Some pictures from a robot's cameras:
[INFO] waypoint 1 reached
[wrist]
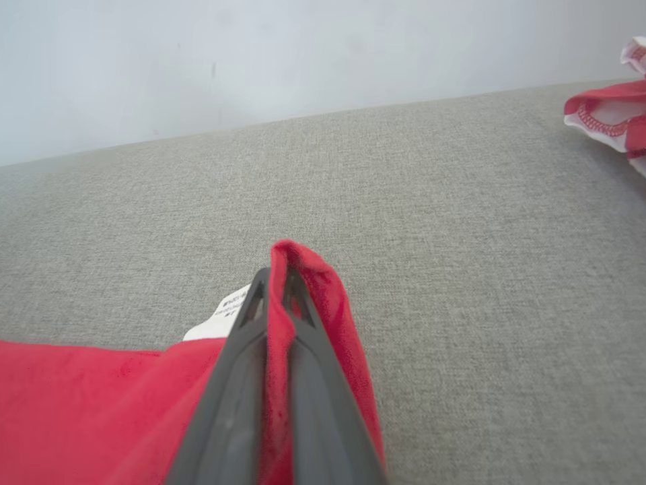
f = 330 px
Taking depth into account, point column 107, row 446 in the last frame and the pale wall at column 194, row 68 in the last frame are 43.3 cm apart.
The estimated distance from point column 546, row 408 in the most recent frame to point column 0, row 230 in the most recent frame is 32.5 cm.
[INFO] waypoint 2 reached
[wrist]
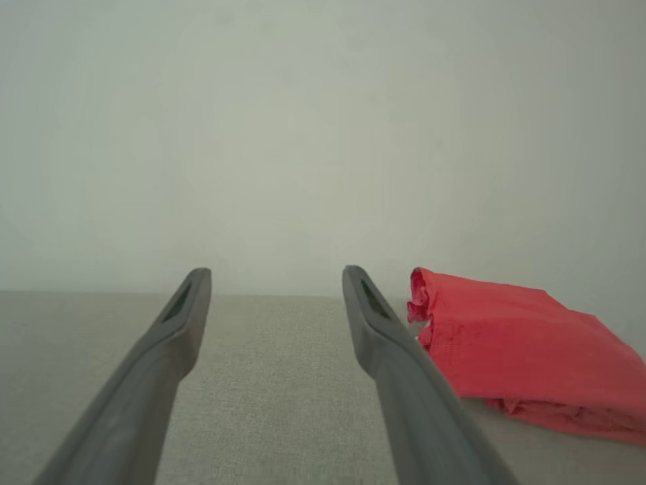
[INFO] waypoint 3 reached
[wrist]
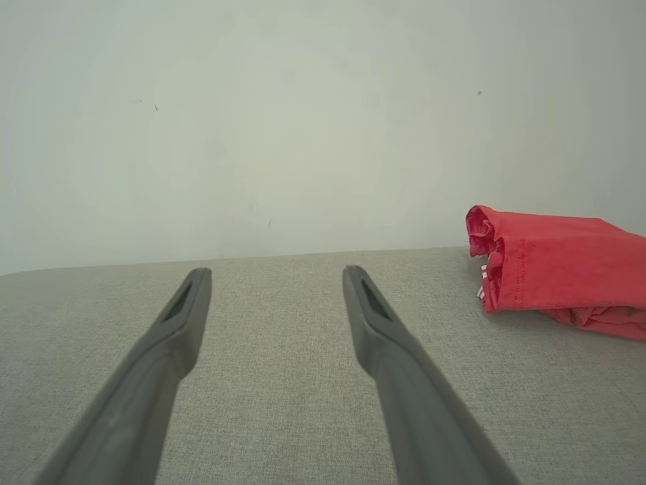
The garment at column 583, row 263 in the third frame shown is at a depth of 29.6 cm.
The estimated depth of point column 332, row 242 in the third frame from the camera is 68.2 cm.
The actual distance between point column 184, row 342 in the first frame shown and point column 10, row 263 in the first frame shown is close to 15.2 cm.
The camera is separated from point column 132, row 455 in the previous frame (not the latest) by 5.3 cm.
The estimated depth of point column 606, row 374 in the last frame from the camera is 26.2 cm.
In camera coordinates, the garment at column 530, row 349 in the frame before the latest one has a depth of 28.6 cm.
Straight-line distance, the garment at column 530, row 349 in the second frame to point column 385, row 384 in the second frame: 26.6 cm.
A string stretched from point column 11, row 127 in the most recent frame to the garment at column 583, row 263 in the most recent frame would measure 96.5 cm.
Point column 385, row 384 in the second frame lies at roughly 7.8 cm from the camera.
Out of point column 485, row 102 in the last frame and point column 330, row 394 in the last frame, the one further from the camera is point column 485, row 102 in the last frame.
